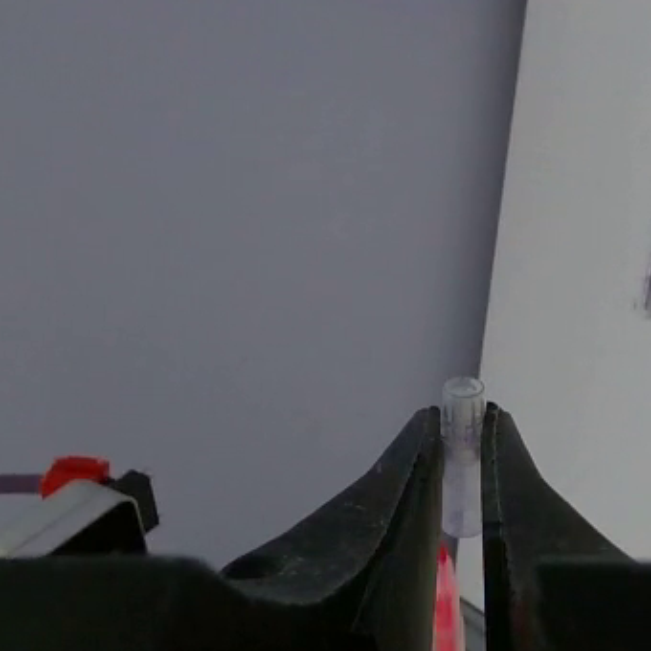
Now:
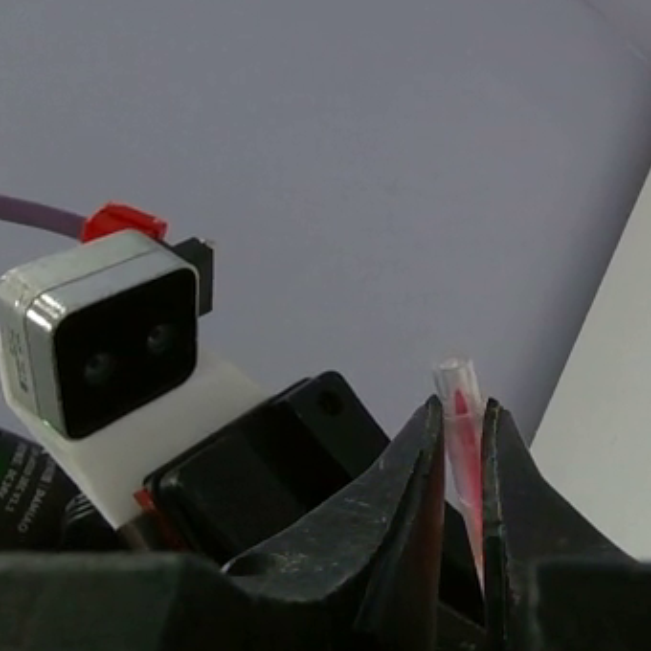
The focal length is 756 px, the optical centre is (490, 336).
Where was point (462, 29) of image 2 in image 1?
out of view
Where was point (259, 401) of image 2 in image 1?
out of view
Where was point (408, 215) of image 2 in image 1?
[277, 188]
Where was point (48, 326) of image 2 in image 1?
out of view
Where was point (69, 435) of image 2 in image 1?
moved
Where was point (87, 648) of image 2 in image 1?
on the gripper
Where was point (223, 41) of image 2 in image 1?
[1, 66]
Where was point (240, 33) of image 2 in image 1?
[17, 51]
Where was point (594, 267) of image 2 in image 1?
[491, 175]
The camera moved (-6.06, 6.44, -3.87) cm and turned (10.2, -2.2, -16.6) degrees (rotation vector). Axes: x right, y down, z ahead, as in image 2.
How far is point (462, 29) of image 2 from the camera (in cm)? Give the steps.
Match in image 1: out of view, so can't triangulate
Depth by eye ≈ 80.1 cm
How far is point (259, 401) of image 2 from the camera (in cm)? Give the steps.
Match in image 1: out of view, so can't triangulate
Depth by eye ≈ 22.4 cm
